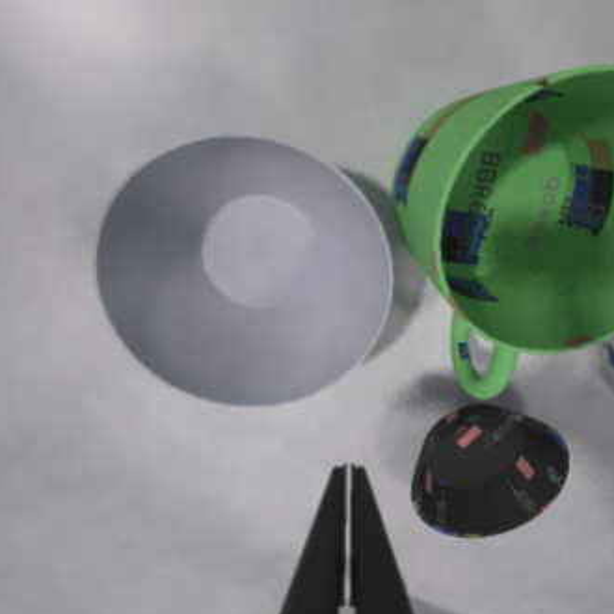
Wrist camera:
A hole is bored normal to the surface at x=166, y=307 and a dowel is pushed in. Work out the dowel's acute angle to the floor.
about 31°

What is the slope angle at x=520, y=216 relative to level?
about 0°

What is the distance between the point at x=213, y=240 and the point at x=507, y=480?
about 0.255 metres

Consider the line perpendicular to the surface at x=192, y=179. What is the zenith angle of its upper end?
about 59°

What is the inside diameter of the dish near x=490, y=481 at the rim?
about 0.096 metres

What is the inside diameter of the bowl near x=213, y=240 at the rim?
about 0.115 metres

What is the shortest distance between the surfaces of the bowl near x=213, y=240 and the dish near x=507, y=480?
about 0.090 metres

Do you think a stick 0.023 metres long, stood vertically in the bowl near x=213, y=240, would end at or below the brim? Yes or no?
yes

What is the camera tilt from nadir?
about 24°

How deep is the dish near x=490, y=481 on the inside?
about 0.026 metres

